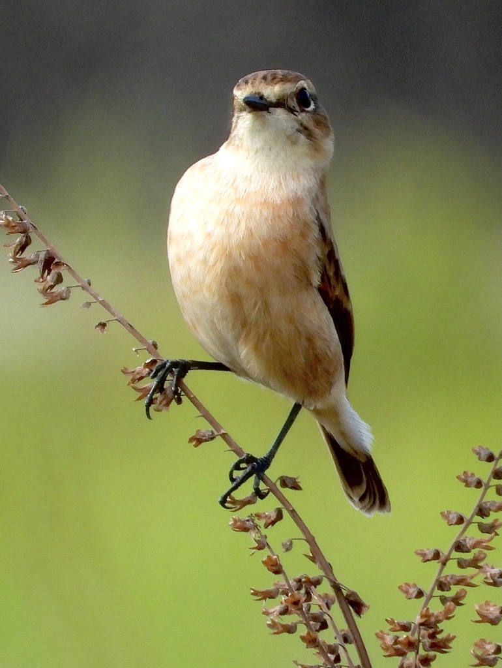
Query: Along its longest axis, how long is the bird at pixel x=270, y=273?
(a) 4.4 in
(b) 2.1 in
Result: a
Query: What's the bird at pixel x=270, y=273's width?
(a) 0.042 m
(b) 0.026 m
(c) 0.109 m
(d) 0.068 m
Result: a
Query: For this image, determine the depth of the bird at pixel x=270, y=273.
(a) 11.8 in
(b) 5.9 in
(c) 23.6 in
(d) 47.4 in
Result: a
